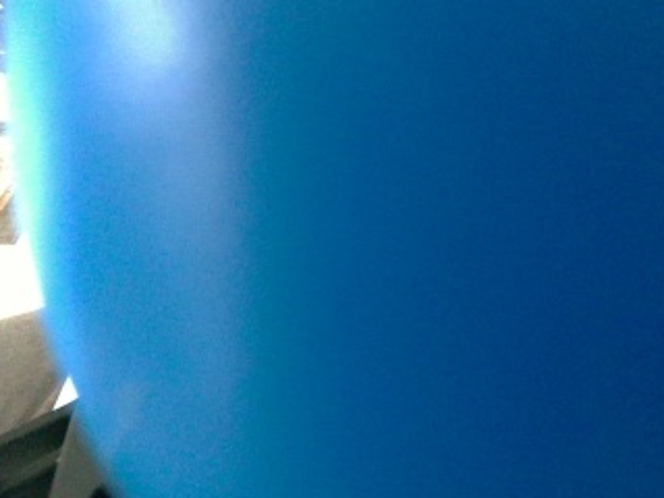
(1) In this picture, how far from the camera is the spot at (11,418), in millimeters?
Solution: Roughly 340 millimeters.
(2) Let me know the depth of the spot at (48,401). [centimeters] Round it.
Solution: 35 centimeters.
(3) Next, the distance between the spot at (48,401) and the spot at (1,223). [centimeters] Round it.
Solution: 143 centimeters
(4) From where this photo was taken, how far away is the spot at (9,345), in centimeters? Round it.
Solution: I'd estimate 37 centimeters.
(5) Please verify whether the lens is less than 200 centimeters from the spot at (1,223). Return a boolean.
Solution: true
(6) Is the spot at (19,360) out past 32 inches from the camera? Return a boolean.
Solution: false
